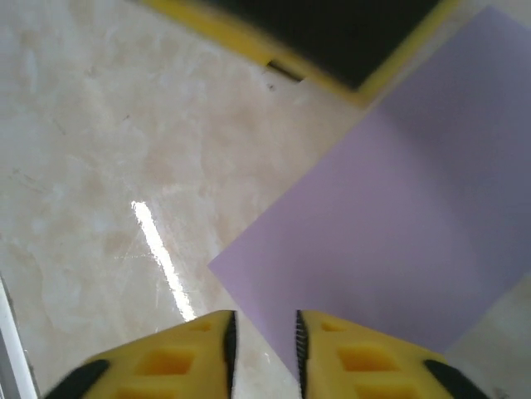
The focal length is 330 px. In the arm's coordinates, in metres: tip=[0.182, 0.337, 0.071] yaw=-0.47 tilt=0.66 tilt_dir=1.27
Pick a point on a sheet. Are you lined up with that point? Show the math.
Sheet: pixel (398, 216)
Going straight down, the gripper lands at: (284, 304)
Error right in the picture ≈ 0.056 m
Error up in the picture ≈ 0.041 m
Picture right, in the arm's axes = (cos(yaw), sin(yaw)) = (cos(-0.47), sin(-0.47)) = (0.892, -0.453)
Picture up, in the arm's axes = (-sin(yaw), cos(yaw)) = (0.453, 0.892)
Move = error right × picture right + error up × picture up = 0.056 × (0.892, -0.453) + 0.041 × (0.453, 0.892) = (0.069, 0.011) m
Goal = tip + move = (0.182, 0.337) + (0.069, 0.011) = (0.251, 0.348) m
Distance to move = √(0.069² + 0.011²) = 0.070 m
Lined up (within 0.02 m)? 0.070 ≥ 0.02, so no
